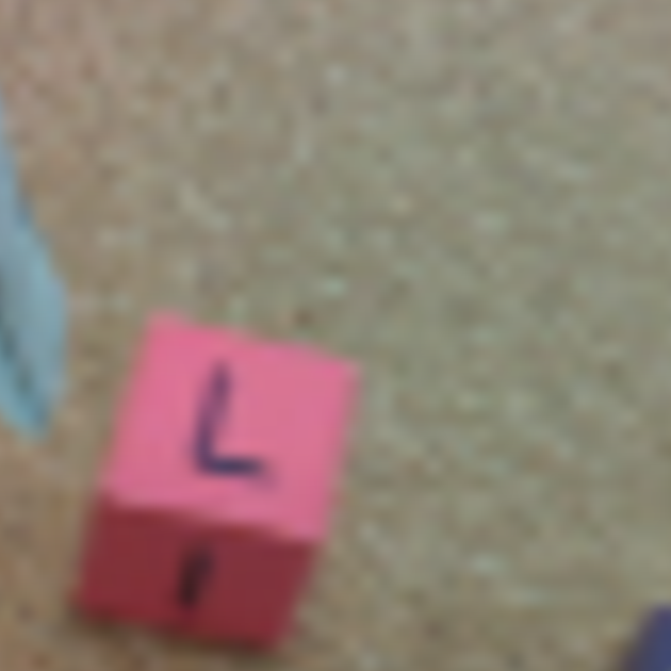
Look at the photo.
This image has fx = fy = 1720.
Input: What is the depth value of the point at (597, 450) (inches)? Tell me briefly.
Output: Close to 12.7 inches.
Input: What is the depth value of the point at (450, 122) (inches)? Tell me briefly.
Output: Close to 14.5 inches.
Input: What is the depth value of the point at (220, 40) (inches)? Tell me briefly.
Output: Close to 14.5 inches.
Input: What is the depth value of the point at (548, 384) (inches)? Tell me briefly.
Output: Close to 13.0 inches.
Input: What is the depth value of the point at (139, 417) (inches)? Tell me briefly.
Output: Close to 10.5 inches.
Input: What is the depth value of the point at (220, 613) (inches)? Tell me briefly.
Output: Close to 10.9 inches.
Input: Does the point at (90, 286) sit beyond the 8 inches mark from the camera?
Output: Yes.
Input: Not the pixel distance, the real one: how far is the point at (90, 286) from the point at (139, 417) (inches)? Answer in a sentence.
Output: The distance is about 2.5 inches.
